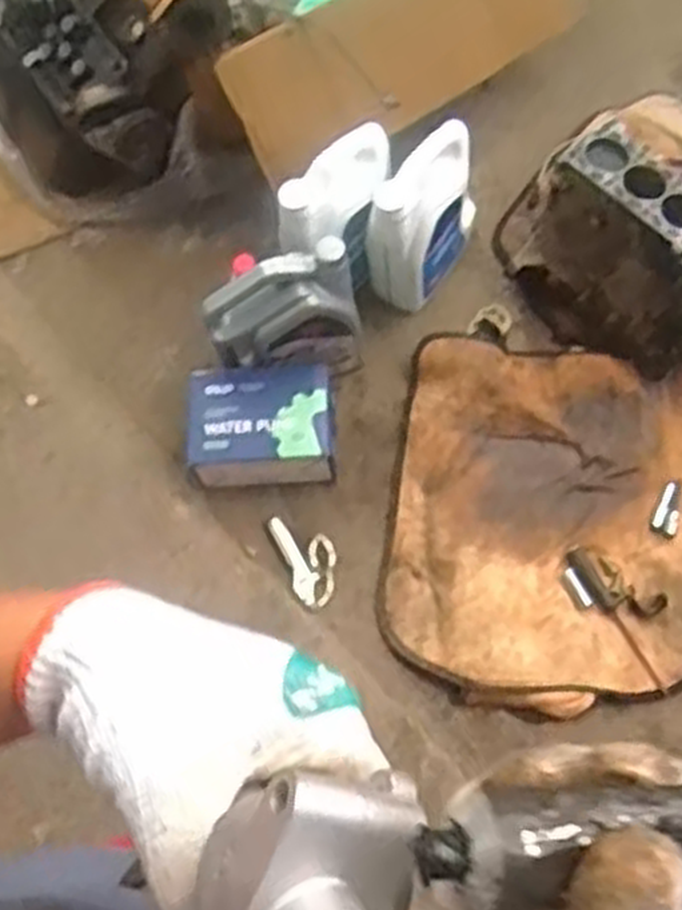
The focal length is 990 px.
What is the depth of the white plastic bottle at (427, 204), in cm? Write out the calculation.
Edge pixels: (457, 119), (394, 308)
Real span ≈ 31.8 cm
Span in pixels = √((457 - 394)² + (308 - 119)²) = 199 px
Distance = focal length · real span / span in pixels = 990 · 31.8 / 199 = 158.2 cm
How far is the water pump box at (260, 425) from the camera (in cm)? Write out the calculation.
Edge pixels: (186, 427), (334, 427)
Real span ≈ 23.3 cm
Span in pixels = 334 - 186 = 148 px
Distance = focal length · real span / span in pixels = 990 · 23.3 / 148 = 155.9 cm
